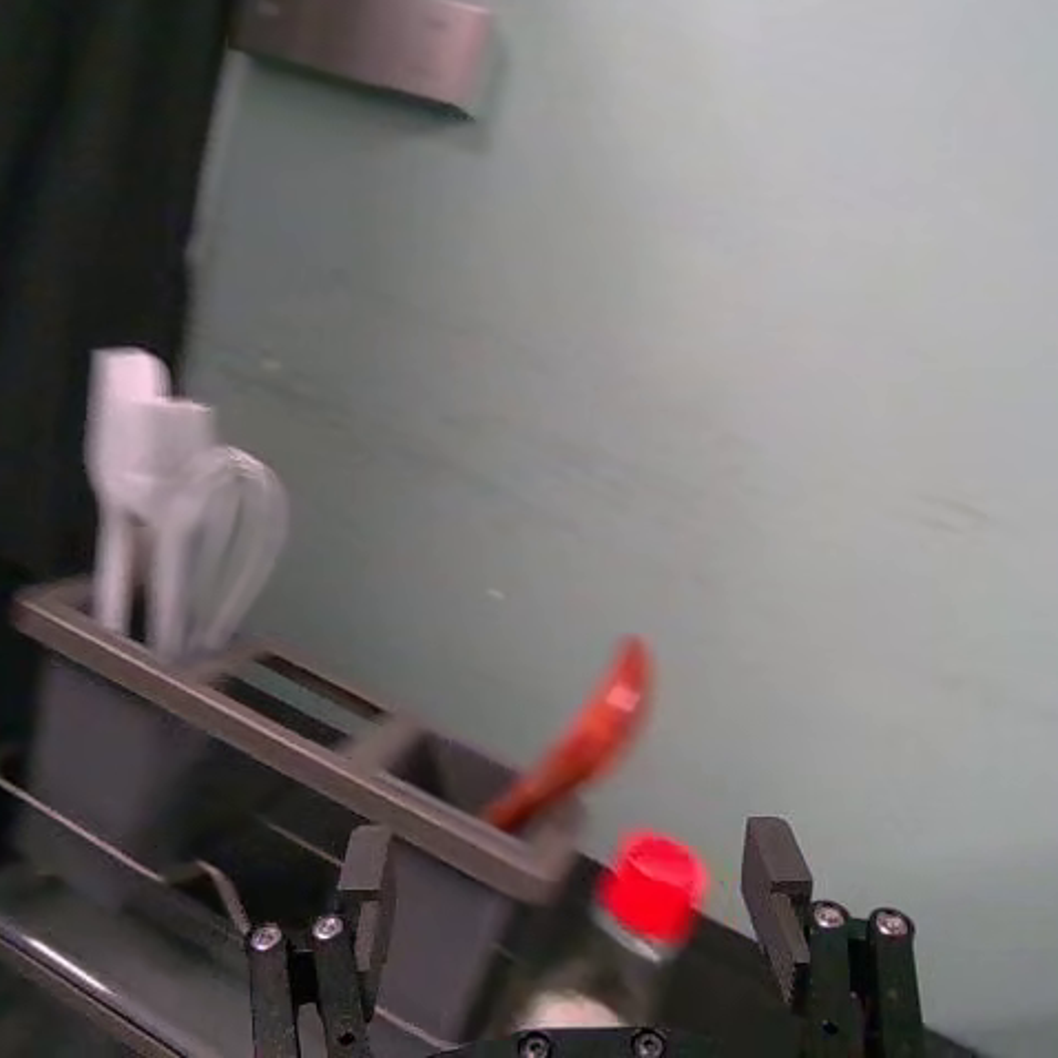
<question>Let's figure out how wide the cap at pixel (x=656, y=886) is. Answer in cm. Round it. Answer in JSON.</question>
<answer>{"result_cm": 3}</answer>
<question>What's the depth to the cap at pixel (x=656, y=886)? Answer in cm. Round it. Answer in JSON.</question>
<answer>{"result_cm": 29}</answer>
